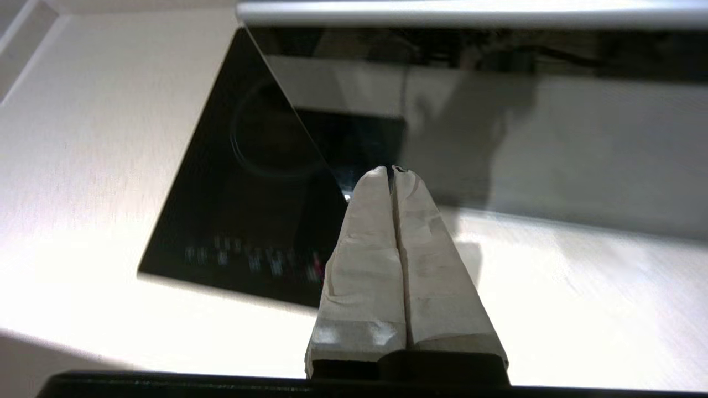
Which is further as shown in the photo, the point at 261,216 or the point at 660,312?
the point at 261,216

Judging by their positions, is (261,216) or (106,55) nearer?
(261,216)

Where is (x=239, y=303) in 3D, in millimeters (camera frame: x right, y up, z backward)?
(-139, -124, -425)

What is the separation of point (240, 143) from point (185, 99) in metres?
0.16

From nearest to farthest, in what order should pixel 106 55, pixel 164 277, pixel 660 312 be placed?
pixel 660 312, pixel 164 277, pixel 106 55

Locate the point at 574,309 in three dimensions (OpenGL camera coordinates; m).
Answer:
(0.216, -0.109, -0.348)

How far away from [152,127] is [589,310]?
2.114 ft

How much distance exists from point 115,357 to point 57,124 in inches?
17.76

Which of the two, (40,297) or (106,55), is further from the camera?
(106,55)

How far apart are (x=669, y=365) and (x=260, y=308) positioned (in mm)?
406

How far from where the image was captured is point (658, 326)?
32.9 cm

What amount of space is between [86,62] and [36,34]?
0.17 metres

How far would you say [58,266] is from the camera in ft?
1.66

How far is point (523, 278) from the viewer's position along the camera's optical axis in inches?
14.52

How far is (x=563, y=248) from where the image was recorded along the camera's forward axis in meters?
0.37

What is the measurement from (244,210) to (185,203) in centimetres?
9.6

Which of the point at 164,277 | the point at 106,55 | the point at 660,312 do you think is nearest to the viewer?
the point at 660,312

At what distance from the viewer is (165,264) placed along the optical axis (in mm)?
468

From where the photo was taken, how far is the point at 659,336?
12.84 inches

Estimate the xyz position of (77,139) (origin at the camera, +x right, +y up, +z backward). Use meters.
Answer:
(-0.477, 0.104, -0.604)

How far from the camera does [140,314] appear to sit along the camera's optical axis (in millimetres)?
450

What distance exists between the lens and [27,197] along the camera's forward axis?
57.5 cm

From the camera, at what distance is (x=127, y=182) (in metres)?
0.54
